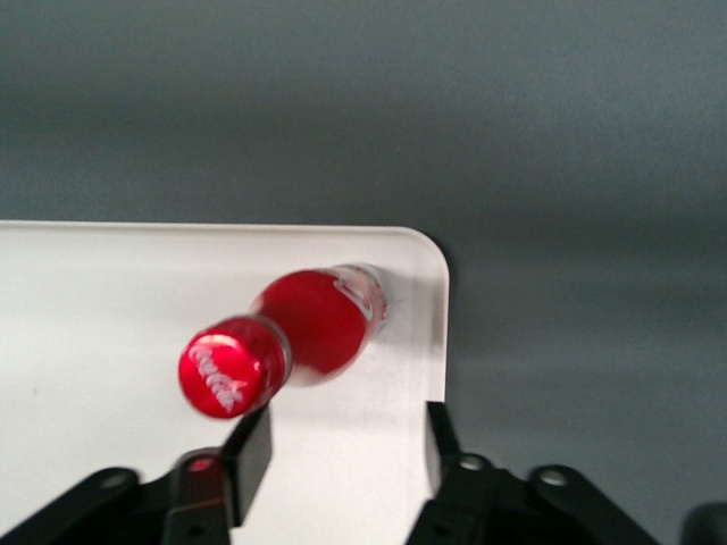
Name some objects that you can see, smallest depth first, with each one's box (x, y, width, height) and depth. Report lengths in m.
1. red soda bottle: [178, 265, 208, 153], 0.167 m
2. white tray: [0, 221, 449, 324], 0.313 m

